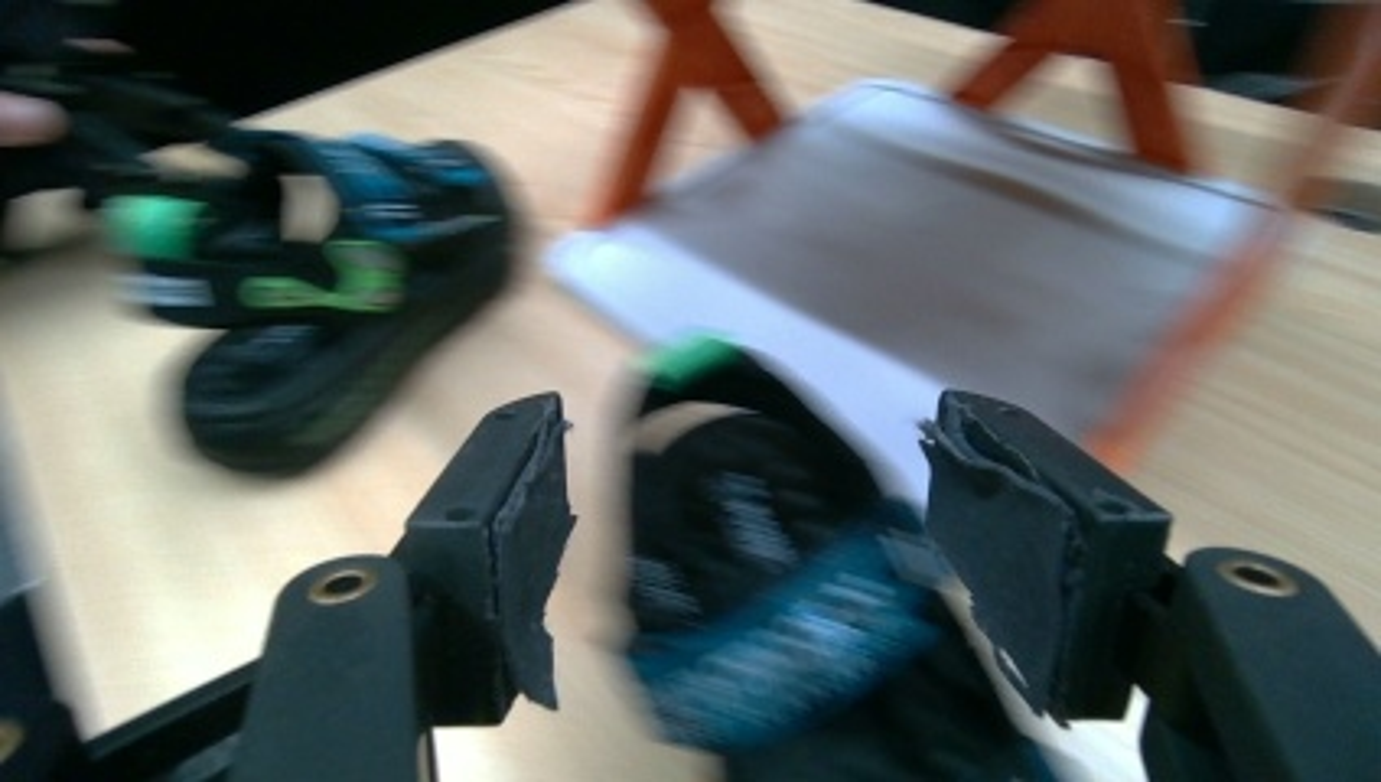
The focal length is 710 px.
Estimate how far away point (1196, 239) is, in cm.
30.9
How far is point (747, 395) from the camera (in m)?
0.164
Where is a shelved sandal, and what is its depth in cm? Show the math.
Pixel: (337, 304)
Opposite edges: (272, 131), (383, 402)
Size in the image = √((383 - 272)² + (402 - 131)²) = 293 px
Real size ≈ 11.1 cm
Distance from the camera = focal length × real size / size in the image = 710 × 11.1 / 293 = 26.9 cm
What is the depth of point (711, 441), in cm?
15.9
